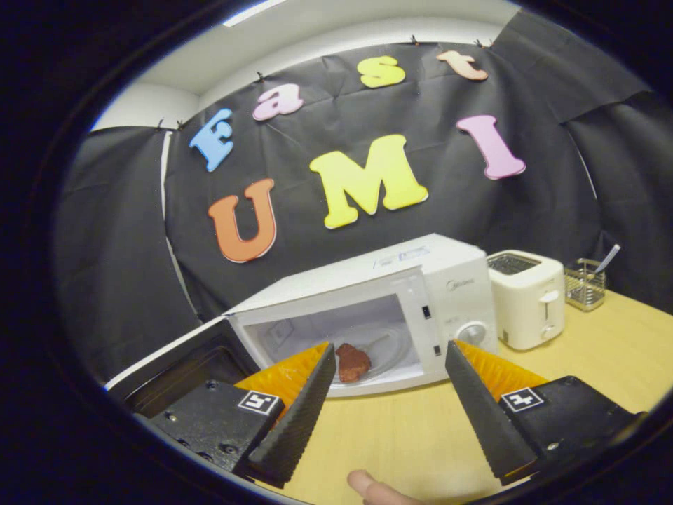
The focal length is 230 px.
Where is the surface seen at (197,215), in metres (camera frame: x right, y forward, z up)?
(-0.575, 0.772, 0.167)

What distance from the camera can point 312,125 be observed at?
738 mm

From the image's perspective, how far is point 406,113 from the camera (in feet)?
2.146

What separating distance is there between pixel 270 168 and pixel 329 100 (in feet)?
1.323

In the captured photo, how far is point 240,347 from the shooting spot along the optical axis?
355 millimetres

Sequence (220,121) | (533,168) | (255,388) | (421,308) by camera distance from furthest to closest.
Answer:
(220,121)
(533,168)
(421,308)
(255,388)

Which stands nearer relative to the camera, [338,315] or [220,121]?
[338,315]

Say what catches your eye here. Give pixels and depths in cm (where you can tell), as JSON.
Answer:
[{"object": "table", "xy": [420, 435]}, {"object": "food", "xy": [352, 362], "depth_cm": 40.2}, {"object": "microwave oven", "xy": [378, 308]}]

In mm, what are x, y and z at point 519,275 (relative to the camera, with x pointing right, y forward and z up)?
(323, 300, -46)

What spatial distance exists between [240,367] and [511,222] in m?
0.879

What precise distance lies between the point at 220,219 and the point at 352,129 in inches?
24.23

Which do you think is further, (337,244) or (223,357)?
(337,244)

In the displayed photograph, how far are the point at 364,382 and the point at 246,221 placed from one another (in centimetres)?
69.2

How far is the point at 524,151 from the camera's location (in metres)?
0.522

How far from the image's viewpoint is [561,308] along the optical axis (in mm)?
236

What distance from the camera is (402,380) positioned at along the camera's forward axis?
317 millimetres

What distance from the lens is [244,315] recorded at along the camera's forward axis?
1.213ft

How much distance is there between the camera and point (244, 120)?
2.433 feet
